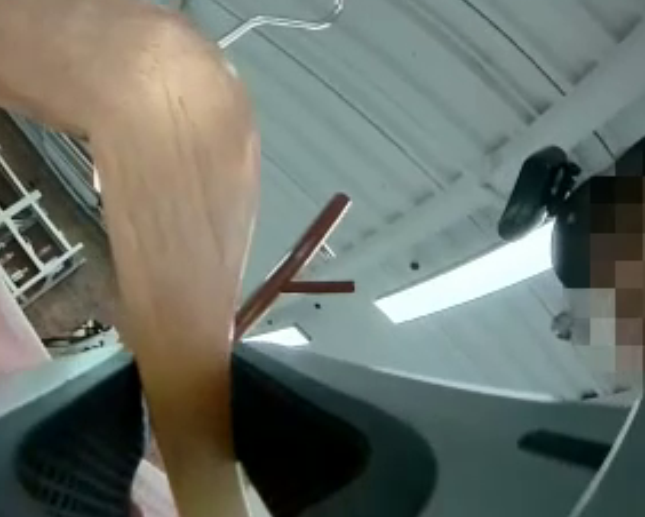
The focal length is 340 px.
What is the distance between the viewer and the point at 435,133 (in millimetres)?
1725

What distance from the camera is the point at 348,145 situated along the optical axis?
2011mm

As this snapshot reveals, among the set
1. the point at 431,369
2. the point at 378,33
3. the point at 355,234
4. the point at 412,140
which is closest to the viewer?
the point at 378,33

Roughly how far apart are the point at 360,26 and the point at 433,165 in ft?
2.612

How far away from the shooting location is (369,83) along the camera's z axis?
5.464 feet

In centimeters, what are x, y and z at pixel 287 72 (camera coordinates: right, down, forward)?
(-14.9, -105.7, 181.8)

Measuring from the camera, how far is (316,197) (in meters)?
2.464

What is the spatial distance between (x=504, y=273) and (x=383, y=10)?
1.272 meters

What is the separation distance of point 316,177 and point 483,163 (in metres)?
1.058

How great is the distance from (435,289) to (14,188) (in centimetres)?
466.2

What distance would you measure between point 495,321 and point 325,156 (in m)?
1.543

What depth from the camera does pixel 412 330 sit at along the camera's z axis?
2913 mm

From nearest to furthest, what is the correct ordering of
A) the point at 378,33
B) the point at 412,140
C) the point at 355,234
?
the point at 378,33
the point at 412,140
the point at 355,234

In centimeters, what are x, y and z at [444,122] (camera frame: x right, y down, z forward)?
(61.8, -62.3, 165.9)

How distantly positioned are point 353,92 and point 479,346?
1.986m

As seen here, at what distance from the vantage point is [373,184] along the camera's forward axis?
2.131m

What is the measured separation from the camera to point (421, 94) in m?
1.608

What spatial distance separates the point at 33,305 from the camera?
3.216 meters

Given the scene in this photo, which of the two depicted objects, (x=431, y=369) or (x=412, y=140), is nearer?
(x=412, y=140)

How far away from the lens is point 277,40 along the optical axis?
1686mm

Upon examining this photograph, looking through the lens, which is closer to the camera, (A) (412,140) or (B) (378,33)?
(B) (378,33)

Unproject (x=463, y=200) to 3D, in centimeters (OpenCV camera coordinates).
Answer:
(65.6, -24.8, 165.7)
